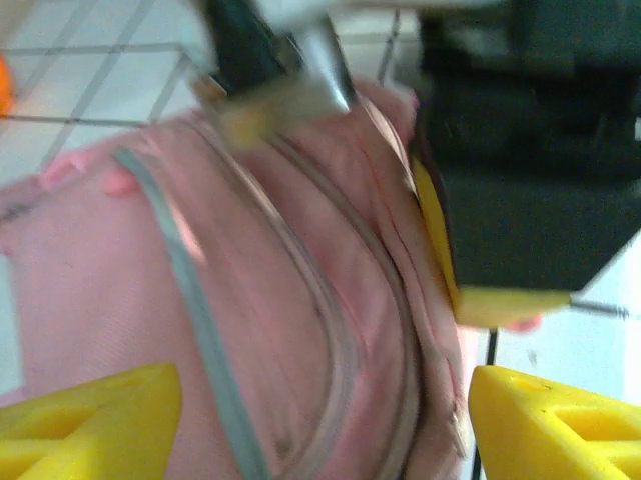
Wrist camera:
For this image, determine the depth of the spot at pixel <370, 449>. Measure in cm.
~14.5 centimeters
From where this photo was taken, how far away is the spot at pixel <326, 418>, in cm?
~14.2 centimeters
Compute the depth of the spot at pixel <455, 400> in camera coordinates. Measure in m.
~0.131 meters
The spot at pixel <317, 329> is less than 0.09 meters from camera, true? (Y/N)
N
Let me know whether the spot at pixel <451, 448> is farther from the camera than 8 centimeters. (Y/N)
Y
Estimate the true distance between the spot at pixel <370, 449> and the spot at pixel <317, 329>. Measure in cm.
~4.8 centimeters
